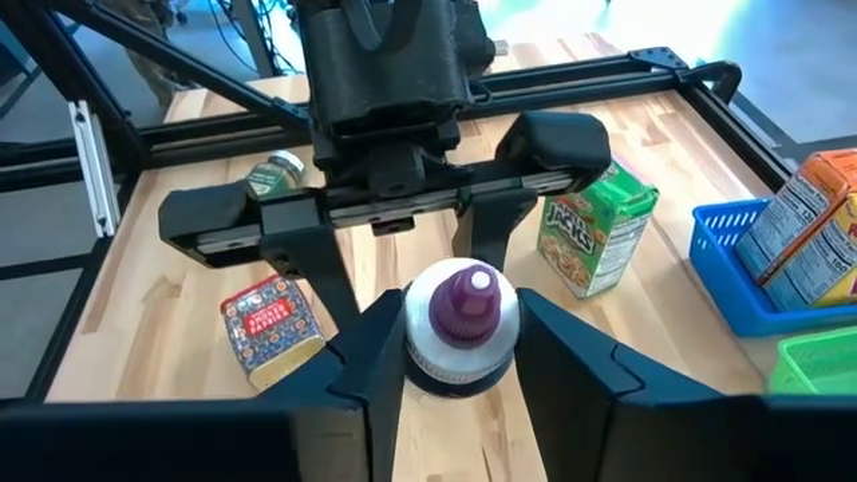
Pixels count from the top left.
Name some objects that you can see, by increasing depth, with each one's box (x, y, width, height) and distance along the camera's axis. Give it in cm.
- orange food box: [735, 149, 122, 135], 30.6 cm
- yellow food box: [763, 193, 94, 118], 31.5 cm
- green plastic basket: [769, 327, 88, 68], 32.7 cm
- blue plastic basket: [690, 199, 167, 138], 33.1 cm

